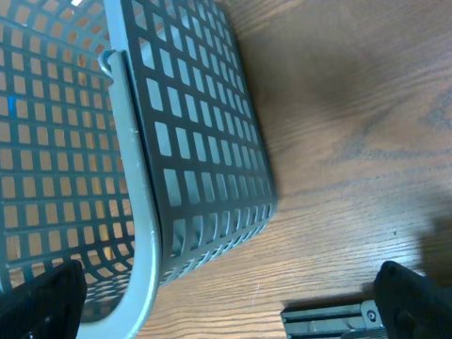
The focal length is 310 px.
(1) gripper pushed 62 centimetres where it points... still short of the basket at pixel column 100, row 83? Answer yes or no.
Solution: no
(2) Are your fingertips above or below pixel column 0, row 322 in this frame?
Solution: above
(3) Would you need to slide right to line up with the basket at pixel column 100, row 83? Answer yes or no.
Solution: no
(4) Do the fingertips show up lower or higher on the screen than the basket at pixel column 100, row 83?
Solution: lower
